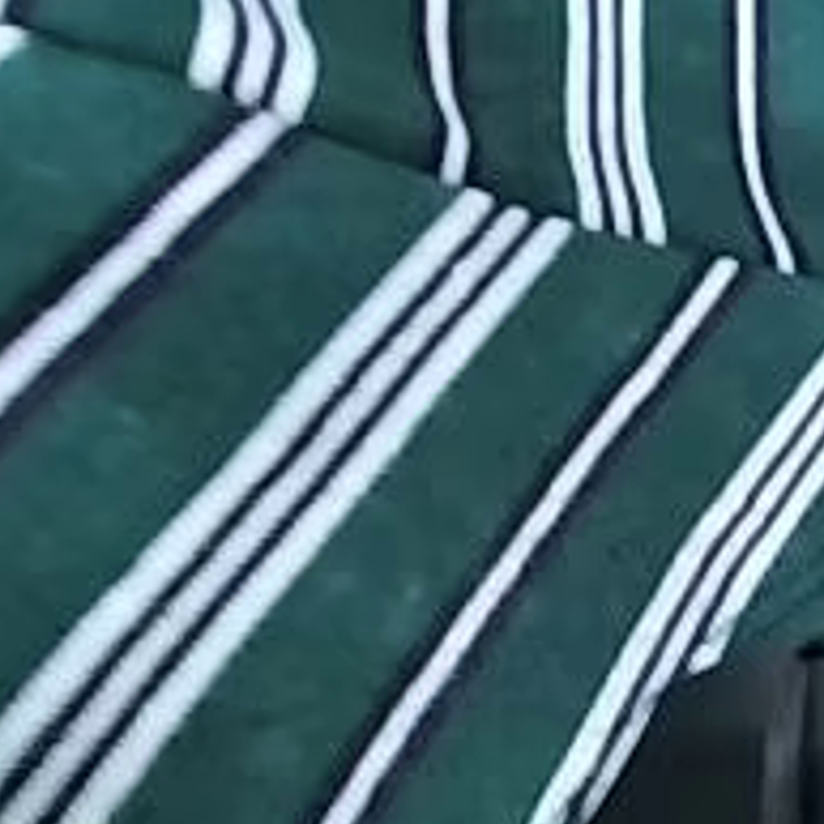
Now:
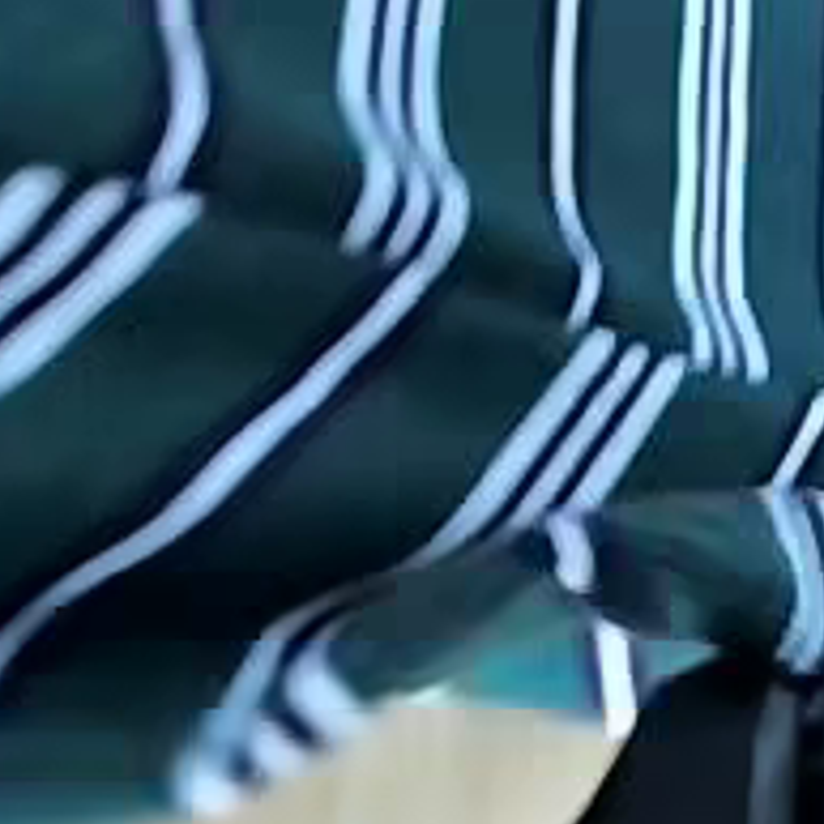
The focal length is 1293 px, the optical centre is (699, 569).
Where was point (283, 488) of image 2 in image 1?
[90, 375]
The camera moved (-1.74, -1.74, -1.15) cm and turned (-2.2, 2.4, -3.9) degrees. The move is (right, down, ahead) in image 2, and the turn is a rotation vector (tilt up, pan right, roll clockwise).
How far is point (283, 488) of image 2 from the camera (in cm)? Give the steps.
Same point in image 1: (90, 375)
Lens distortion: small
Without the rotation = (90, 375) rotated by (2.2, -2.4, 3.9) degrees = (35, 275)
Disparity in x = 35 − 283 = -248 px
Pixels from centre = 35 − 699 = -664 px
Depth = (focal length × move right − pixels from centre × move ahead) / disparity = (1293 × (-1.74) − (-664) × (-1.15)) / (-248) = (-2249.82 − 763.6) / (-248) = -3013.42 / (-248) = 12.2 cm
